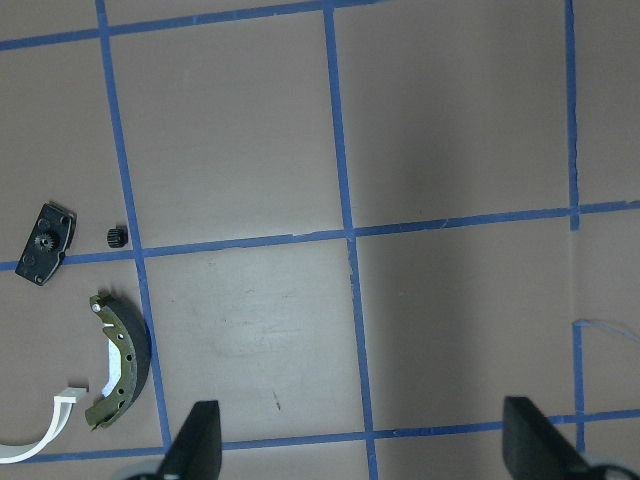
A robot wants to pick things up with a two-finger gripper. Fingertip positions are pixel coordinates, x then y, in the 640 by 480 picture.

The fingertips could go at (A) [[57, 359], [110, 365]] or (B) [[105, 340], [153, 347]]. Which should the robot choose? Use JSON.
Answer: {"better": "B", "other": "misses"}

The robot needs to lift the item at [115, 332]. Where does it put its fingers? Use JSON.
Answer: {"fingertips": [[102, 359], [156, 365]]}

